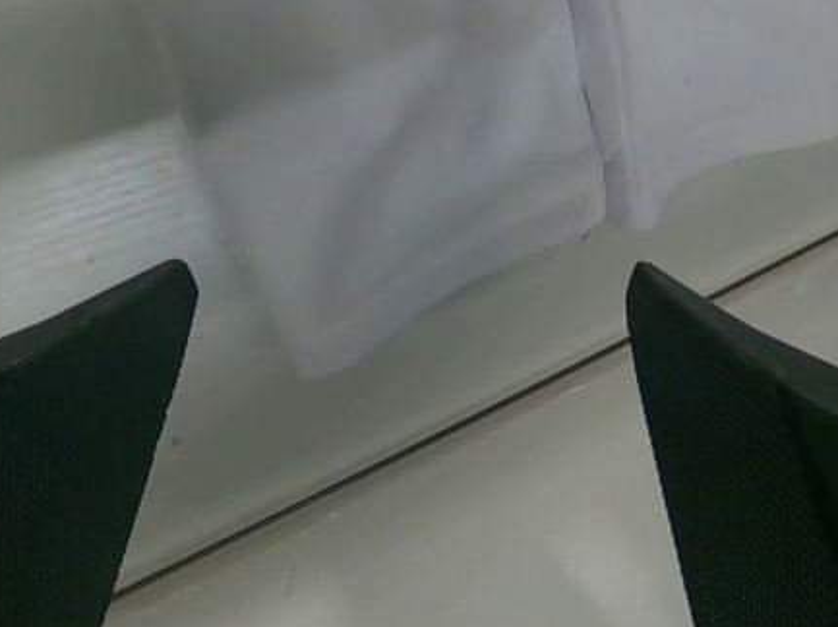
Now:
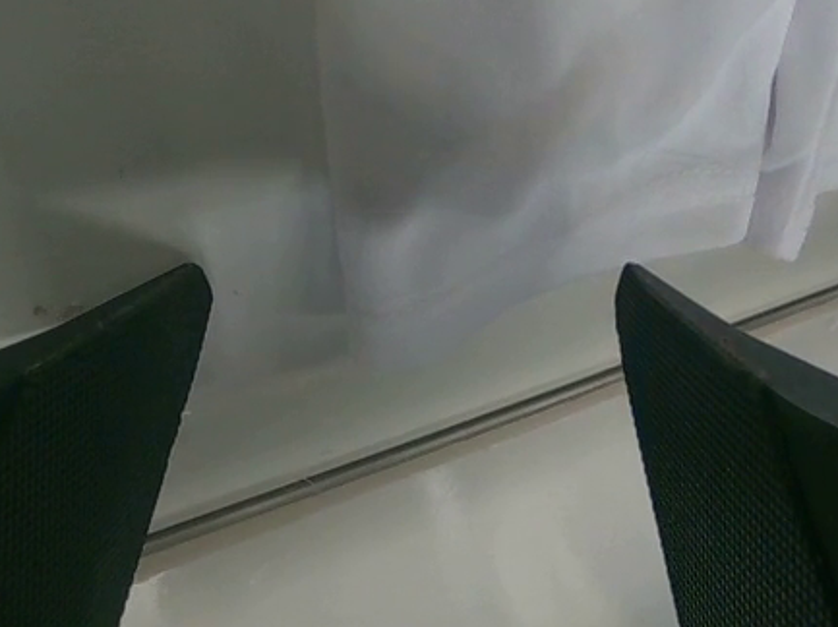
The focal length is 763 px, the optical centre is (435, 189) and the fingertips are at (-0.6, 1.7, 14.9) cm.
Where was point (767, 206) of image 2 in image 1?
[614, 190]
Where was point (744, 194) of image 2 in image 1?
[590, 184]
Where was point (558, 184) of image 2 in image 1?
[422, 209]
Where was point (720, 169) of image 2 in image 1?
[563, 168]
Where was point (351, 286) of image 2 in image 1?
[267, 307]
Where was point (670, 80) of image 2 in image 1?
[488, 109]
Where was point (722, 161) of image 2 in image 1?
[563, 162]
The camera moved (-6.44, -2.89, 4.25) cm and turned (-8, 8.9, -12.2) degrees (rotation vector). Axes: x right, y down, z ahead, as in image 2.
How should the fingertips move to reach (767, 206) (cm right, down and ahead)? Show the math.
Same point in image 1: (614, 190)
Lens distortion: small
With the camera's turn undone = (614, 190) rotated by (8, -8.9, 12.2) degrees = (501, 110)
Parallax in x = 501 - 767 = -266 px
Pixels from centre = 501 - 435 = 66 px
Depth = (focal length × move right - pixels from centre × move ahead) / parallax = (763 × (-6.44) - 66 × 4.25) / (-266) = (-4913.72 - 280.5) / (-266) = -5194.22 / (-266) = 19.5 cm
Right of the camera = (x - centre x) × depth / focal length = (767 - 435) × 19.5 / 763 = 8.5 cm
Down from the camera = (y - centre y) × depth / focal length = (206 - 189) × 19.5 / 763 = 0.4 cm
Offset = (right, down, depth) - fingertips = (8.5, 0.4, 19.5) - (-0.6, 1.7, 14.9) = (9.1, -1.3, 4.6) cm
Would the fingertips close on that exact spot? no
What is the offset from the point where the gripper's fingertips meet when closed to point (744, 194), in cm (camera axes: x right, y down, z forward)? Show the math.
Same point in image 1: (590, 184)
Lens distortion: small
With the camera's turn undone = (590, 184) rotated by (8, -8.9, 12.2) degrees = (480, 99)
Parallax in x = 480 - 744 = -264 px
Pixels from centre = 480 - 435 = 45 px
Depth = (focal length × move right - pixels from centre × move ahead) / parallax = (763 × (-6.44) - 45 × 4.25) / (-264) = (-4913.72 - 191.25) / (-264) = -5104.97 / (-264) = 19.3 cm
Right of the camera = (x - centre x) × depth / focal length = (744 - 435) × 19.3 / 763 = 7.8 cm
Down from the camera = (y - centre y) × depth / focal length = (194 - 189) × 19.3 / 763 = 0.1 cm
Offset = (right, down, depth) - fingertips = (7.8, 0.1, 19.3) - (-0.6, 1.7, 14.9) = (8.4, -1.6, 4.4) cm
Would the fingertips close on that exact spot? no
